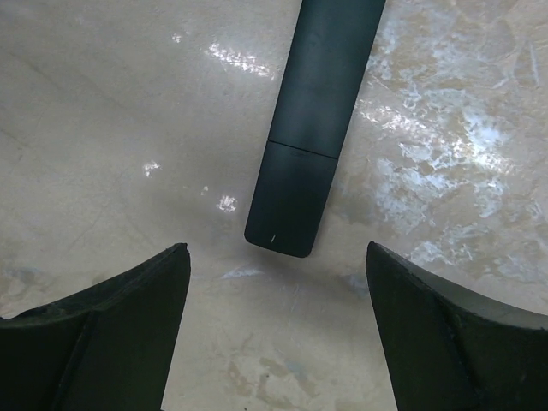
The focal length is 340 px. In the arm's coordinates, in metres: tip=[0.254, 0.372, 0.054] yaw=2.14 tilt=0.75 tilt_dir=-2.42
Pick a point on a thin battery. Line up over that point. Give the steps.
Thin battery: pixel (336, 32)
Spot straight below the gripper: (286, 236)
Offset right in the picture ≈ 0.024 m
Offset up in the picture ≈ 0.100 m
Picture right, in the arm's axes = (cos(yaw), sin(yaw)) = (cos(2.14), sin(2.14)) = (-0.539, 0.842)
Picture up, in the arm's axes = (-sin(yaw), cos(yaw)) = (-0.842, -0.539)
Move = offset right × picture right + offset up × picture up = 0.024 × (-0.539, 0.842) + 0.100 × (-0.842, -0.539) = (-0.097, -0.034) m
Goal = tip + move = (0.254, 0.372) + (-0.097, -0.034) = (0.157, 0.338) m
Length of the move = √((-0.097)² + (-0.034)²) = 0.103 m
Lined up already (within 0.02 m)? 0.103 ≥ 0.02, so no
